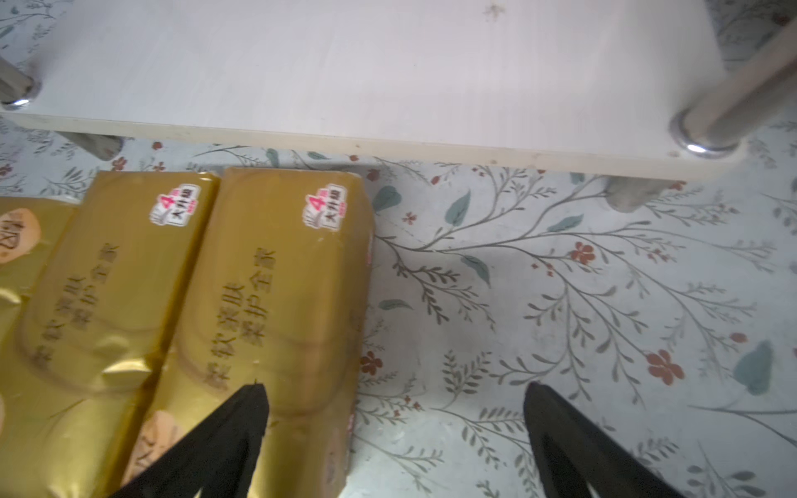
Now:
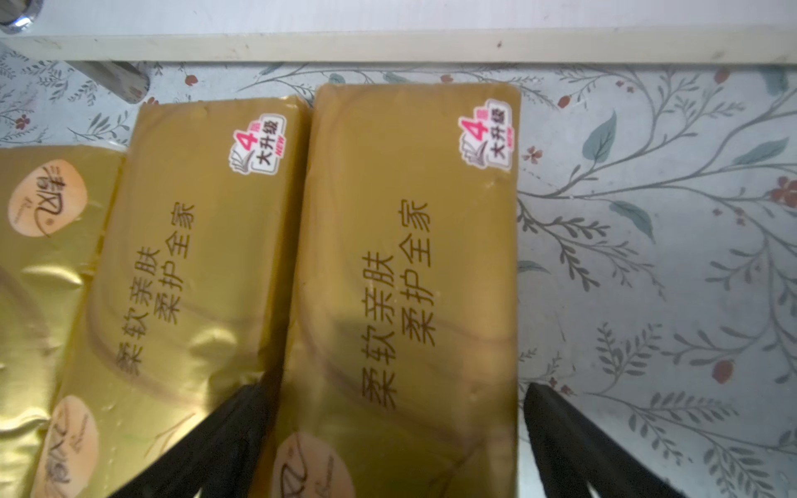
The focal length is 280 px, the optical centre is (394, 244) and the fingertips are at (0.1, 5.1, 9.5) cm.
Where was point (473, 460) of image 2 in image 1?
[277, 429]
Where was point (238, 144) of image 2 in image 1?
[160, 204]
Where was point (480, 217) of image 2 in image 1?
[310, 262]
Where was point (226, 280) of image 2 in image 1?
[131, 301]
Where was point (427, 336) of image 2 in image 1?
[258, 341]
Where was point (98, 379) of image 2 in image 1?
[14, 373]
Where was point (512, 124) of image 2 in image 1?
[345, 200]
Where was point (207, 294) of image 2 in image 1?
[114, 310]
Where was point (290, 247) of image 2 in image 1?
[186, 278]
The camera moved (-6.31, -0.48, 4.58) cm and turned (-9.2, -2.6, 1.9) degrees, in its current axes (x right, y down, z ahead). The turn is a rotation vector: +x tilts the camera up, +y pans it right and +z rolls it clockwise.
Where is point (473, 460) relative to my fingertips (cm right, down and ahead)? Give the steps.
In image 1: (277, 429)
Lens distortion: small
Corrected for the turn = (277, 429) rotated by (9.2, 2.6, -1.9) degrees = (306, 371)
Parallax in x = 306 - 473 = -167 px
Pixels from centre = 306 - 394 = -88 px
Depth = (focal length * move right - pixels from centre * move ahead) / parallax = (280 * (-6.31) - (-88) * 4.58) / (-167) = (-1766.8 - (-403.04)) / (-167) = -1363.76 / (-167) = 8.2 cm
Right of the camera ≈ 2.3 cm
Down from the camera ≈ 5.9 cm
Offset = (right, down, depth) - fingertips = (2.3, 5.9, 8.2) - (0.1, 5.1, 9.5) = (2.2, 0.8, -1.3) cm
Would the fingertips close on that exact spot? maybe
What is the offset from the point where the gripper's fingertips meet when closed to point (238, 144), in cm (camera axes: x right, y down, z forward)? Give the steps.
In image 1: (160, 204)
Lens distortion: small
Corrected for the turn = (160, 204) rotated by (9.2, 2.6, -1.9) degrees = (172, 167)
Parallax in x = 172 - 238 = -66 px
Pixels from centre = 172 - 394 = -222 px
Depth = (focal length * move right - pixels from centre * move ahead) / parallax = (280 * (-6.31) - (-222) * 4.58) / (-66) = (-1766.8 - (-1016.76)) / (-66) = -750.04 / (-66) = 11.4 cm
Right of the camera ≈ -6.4 cm
Down from the camera ≈ -3.8 cm
Offset = (right, down, depth) - fingertips = (-6.4, -3.8, 11.4) - (0.1, 5.1, 9.5) = (-6.5, -8.9, 1.9) cm
Would the fingertips close on that exact spot? no
